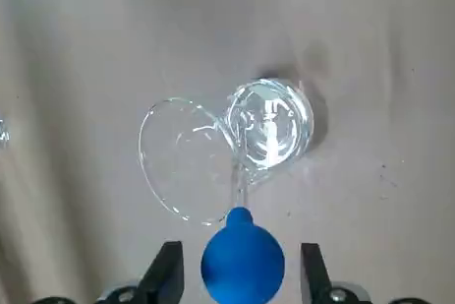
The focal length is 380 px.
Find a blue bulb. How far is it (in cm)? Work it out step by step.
Location: (244, 257)
Endpoints: (210, 295), (270, 235)
Size in the image = √((270 − 210)² + (295 − 235)²) = 85 px
Real size ≈ 3.3 cm
Depth = focal length × real size / size in the image = 380 × 3.3 / 85 = 14.8 cm
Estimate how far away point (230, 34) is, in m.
0.358
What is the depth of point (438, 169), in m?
0.290
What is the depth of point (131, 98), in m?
0.453
